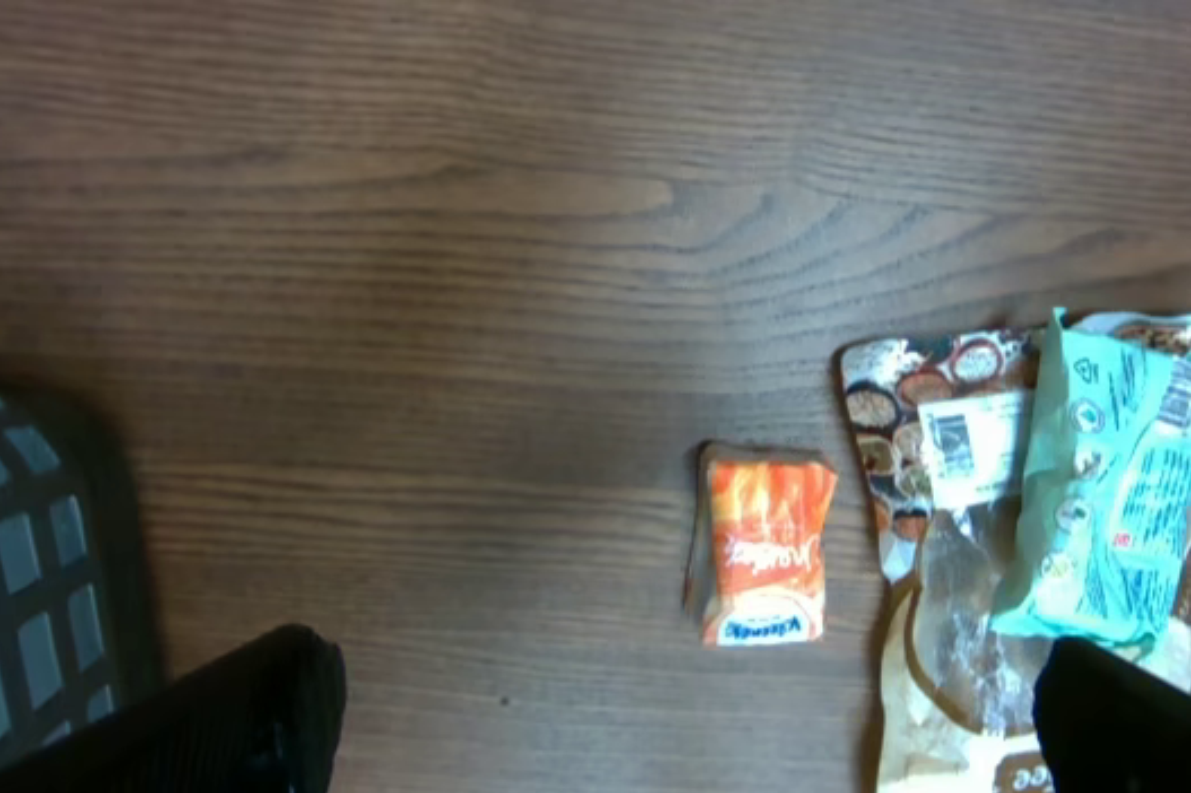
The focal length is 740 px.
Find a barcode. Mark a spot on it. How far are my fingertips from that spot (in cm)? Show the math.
Where the fingertips would meet: pixel (675, 668), depth ≈ 9.5 cm
Barcode: pixel (948, 428), depth ≈ 27.6 cm
Ahead = object depth − fingertip depth = 27.6 − 9.5 = 18.1 cm
Right of the fingertips ≈ 10.1 cm
Down from the fingertips ≈ -2.6 cm
Total distance = √(ahead² + right² + down²) = √(18.1² + 10.1² + (-2.6)²) = 20.9 cm
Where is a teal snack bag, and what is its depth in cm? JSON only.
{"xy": [1128, 380], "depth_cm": 26.3}
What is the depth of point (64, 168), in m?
0.270
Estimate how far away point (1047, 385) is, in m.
0.266
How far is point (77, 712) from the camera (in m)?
0.232
